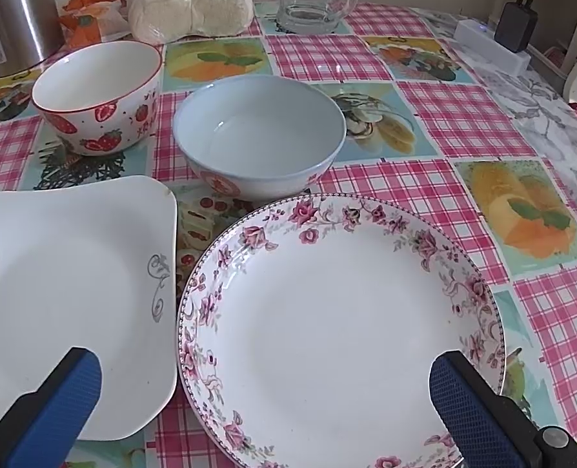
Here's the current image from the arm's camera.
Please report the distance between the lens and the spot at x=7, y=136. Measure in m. The range from the camera to the spot at x=7, y=136 is 0.315m.
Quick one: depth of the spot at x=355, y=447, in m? The camera is separated from the spot at x=355, y=447 by 0.182m.
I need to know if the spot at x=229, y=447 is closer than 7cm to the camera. Nope.
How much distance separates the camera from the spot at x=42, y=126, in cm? From the viewpoint of this photo, the spot at x=42, y=126 is 32.4cm away.
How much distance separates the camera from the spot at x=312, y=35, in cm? The spot at x=312, y=35 is at a depth of 46.1cm.
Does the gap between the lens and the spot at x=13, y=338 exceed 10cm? Yep.
